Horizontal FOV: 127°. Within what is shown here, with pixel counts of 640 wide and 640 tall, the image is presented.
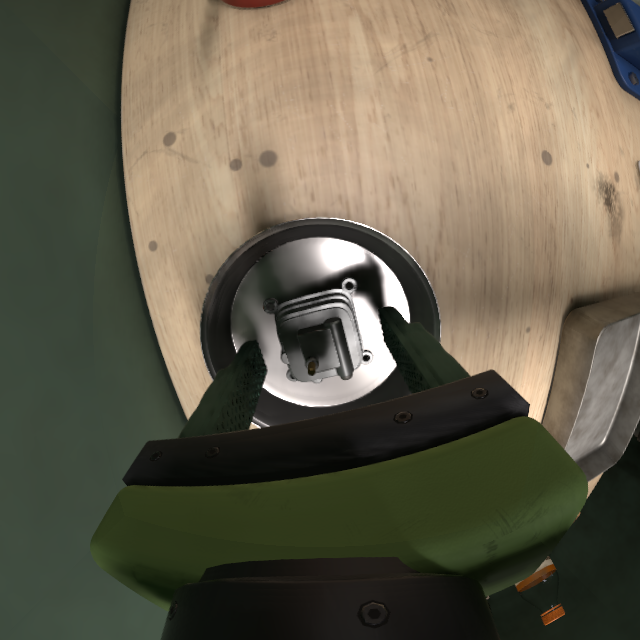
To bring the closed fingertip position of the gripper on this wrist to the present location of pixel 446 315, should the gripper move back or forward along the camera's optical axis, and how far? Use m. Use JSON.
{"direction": "forward", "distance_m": 0.023}

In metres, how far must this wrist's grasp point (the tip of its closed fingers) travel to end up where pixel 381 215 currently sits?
0.094

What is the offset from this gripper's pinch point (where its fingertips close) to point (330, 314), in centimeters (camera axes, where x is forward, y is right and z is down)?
(-1.9, 0.6, -1.7)

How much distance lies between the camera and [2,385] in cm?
7.1

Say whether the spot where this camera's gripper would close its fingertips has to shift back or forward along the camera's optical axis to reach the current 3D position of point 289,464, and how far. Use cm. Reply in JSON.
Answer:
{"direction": "back", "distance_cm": 12.6}

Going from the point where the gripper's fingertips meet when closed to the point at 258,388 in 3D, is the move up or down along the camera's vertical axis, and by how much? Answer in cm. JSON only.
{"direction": "down", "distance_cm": 2.6}

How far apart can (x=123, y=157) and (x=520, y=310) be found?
0.351 meters

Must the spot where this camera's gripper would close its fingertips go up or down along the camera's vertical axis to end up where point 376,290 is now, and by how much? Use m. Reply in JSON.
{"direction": "up", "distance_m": 0.033}

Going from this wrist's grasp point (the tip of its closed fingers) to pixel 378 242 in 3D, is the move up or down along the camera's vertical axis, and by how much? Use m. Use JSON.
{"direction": "up", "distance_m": 0.058}

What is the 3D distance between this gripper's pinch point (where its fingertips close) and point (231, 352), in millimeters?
65

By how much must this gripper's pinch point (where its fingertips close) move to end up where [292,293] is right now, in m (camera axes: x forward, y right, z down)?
(0.005, -0.019, -0.031)

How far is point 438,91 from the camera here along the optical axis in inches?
6.04

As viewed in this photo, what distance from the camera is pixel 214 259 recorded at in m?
0.194

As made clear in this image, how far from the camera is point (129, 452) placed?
6.12 inches

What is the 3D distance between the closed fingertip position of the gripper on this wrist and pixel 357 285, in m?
0.044

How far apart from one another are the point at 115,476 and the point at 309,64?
0.309 metres

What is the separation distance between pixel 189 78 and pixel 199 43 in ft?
0.117

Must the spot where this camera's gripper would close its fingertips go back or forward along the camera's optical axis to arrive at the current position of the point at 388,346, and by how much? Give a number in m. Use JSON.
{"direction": "back", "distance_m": 0.020}

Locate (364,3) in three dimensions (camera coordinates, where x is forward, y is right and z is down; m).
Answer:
(0.126, 0.035, -0.249)

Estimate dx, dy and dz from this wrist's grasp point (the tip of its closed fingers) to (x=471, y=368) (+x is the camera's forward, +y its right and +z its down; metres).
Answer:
(0.038, 0.130, 0.028)
